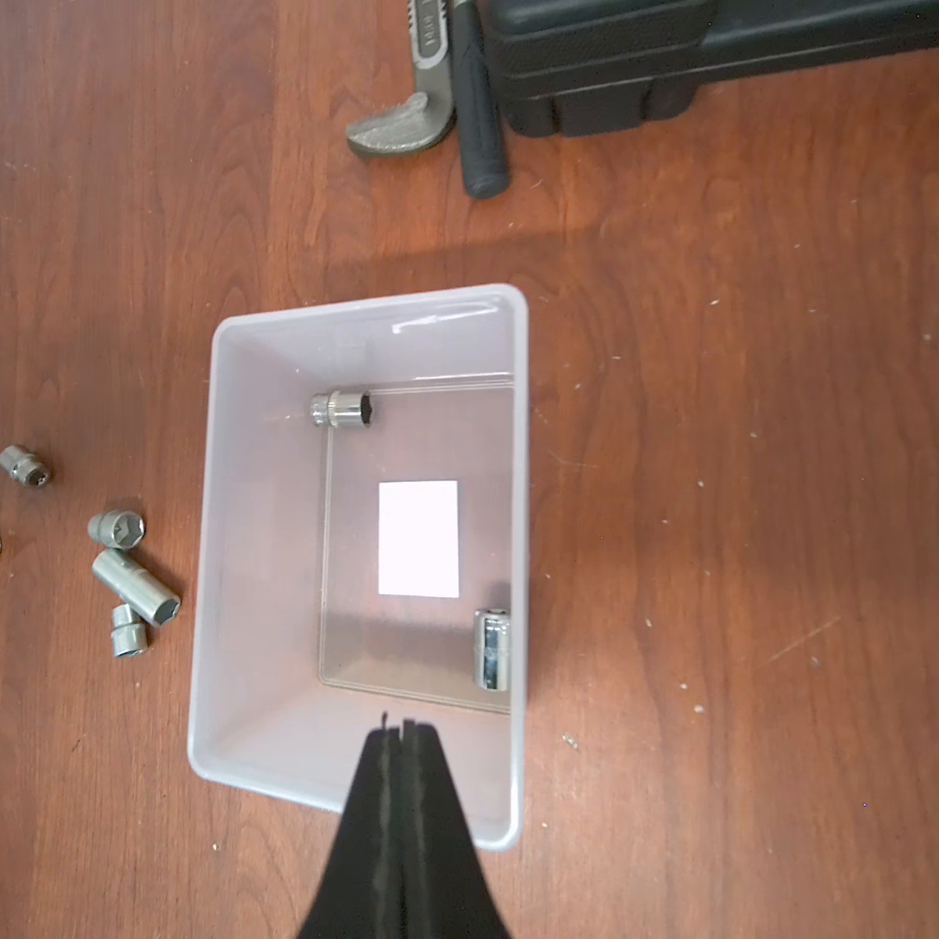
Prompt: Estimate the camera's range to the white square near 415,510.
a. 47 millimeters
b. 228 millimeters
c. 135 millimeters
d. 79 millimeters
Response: b

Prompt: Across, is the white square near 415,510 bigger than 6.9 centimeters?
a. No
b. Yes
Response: a

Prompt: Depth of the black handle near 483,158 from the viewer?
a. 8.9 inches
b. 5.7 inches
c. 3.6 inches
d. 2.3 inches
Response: a

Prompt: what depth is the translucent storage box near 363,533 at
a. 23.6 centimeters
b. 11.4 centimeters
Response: a

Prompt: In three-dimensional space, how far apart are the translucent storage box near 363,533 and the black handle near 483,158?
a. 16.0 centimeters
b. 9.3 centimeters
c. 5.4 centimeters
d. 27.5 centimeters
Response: a

